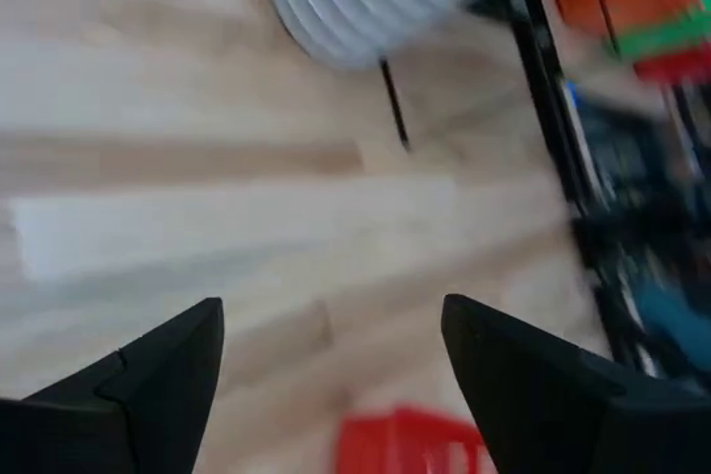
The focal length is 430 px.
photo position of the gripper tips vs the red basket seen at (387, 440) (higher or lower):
higher
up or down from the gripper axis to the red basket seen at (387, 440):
down
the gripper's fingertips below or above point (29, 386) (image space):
above
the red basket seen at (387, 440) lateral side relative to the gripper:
right
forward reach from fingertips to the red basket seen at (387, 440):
10.6 cm
